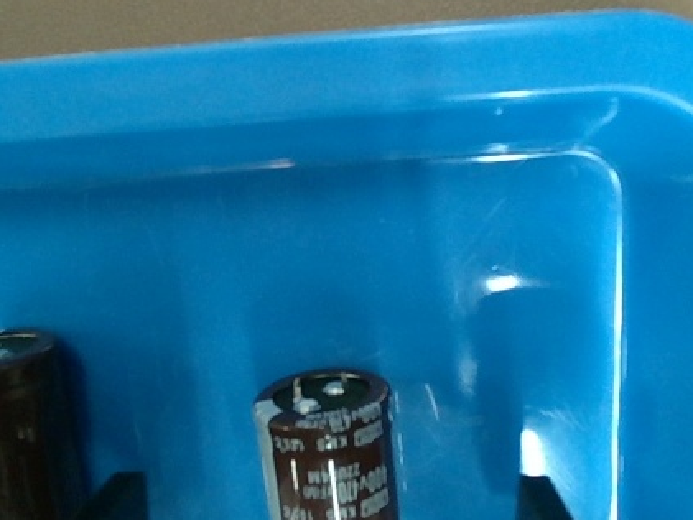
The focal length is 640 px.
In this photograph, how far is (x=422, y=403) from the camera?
15.6cm

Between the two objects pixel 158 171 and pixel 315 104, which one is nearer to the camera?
pixel 315 104

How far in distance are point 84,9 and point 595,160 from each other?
0.119 m

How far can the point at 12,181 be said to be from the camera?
0.151 meters

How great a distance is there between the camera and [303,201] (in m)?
0.148

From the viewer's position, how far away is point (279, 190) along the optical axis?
0.147 metres

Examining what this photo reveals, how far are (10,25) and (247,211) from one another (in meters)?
0.068

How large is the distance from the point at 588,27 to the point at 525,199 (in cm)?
4.5

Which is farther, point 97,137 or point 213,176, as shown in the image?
point 213,176

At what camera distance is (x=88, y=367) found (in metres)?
0.162

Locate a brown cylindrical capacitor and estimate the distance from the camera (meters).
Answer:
[330,494], 0.130 meters

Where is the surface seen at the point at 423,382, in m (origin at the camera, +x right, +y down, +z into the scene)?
(0.019, 0.030, 0.155)

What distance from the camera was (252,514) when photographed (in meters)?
0.167

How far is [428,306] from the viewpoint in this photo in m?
0.150

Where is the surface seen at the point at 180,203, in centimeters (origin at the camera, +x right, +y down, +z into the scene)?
(-3.9, -1.3, 15.0)

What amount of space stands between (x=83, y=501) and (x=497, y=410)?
10.5 cm

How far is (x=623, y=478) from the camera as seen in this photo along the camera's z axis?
155 mm
